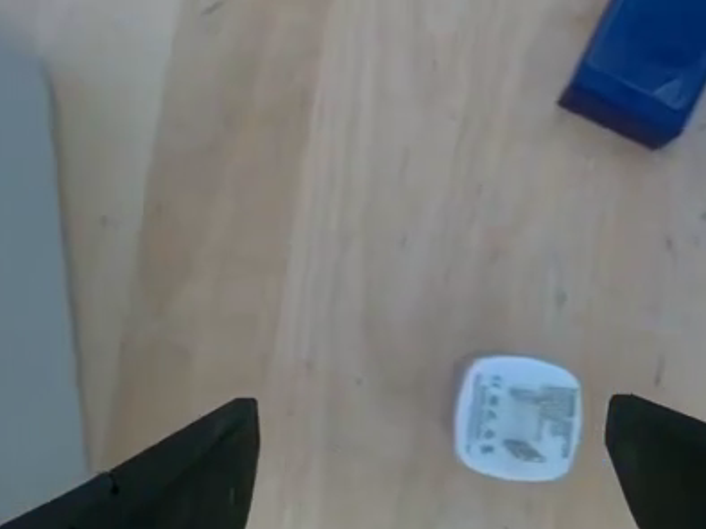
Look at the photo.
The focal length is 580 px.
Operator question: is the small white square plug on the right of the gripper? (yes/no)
yes
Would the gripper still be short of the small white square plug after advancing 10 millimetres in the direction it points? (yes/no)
yes
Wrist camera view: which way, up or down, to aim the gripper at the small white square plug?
down
